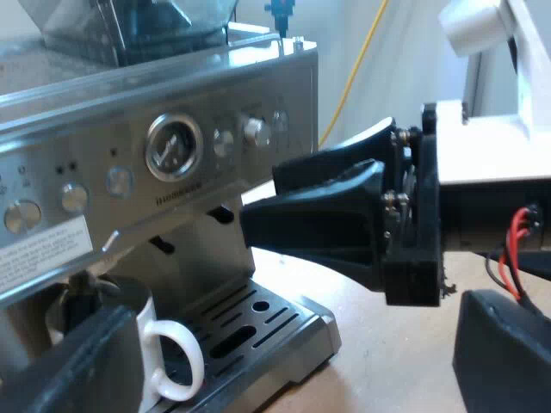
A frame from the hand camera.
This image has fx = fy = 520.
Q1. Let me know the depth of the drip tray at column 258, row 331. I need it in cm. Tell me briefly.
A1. Approximately 52 centimeters.

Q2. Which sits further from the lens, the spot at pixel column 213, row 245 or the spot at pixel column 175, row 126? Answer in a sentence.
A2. The more distant is the spot at pixel column 213, row 245.

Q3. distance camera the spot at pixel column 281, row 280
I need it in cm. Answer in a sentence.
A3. It's about 69 centimeters away.

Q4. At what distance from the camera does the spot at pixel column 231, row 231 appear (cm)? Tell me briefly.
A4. 57 centimeters, roughly.

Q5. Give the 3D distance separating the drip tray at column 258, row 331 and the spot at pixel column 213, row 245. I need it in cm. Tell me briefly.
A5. About 10 centimeters apart.

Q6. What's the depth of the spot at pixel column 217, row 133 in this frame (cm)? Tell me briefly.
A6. Approximately 37 centimeters.

